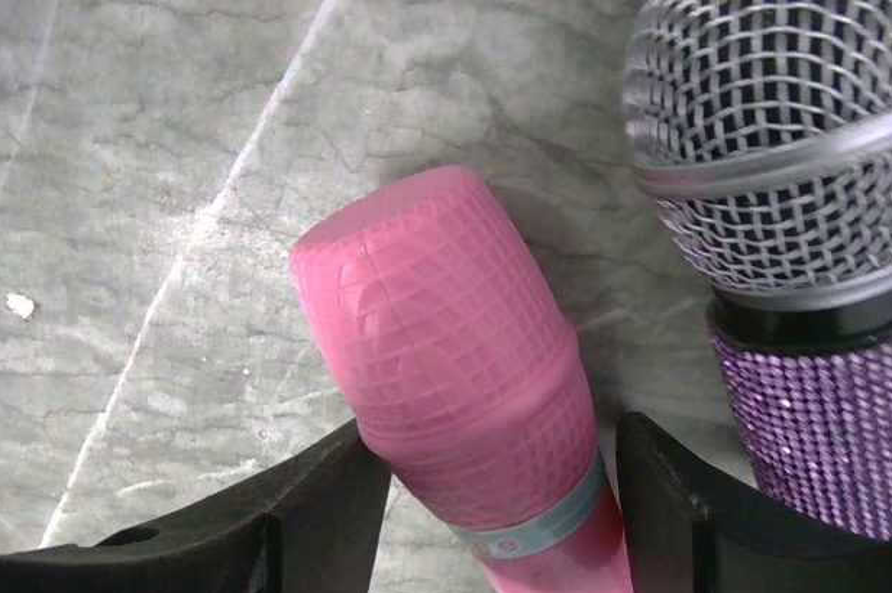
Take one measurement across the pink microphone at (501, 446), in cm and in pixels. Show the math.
Real size ≈ 3.9 cm
Endpoints: (410, 491), (591, 403)
Apparent size = √((591 − 410)² + (491 − 403)²) = 201 px
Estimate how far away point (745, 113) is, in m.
0.078
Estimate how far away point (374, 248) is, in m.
0.100
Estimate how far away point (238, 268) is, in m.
0.142
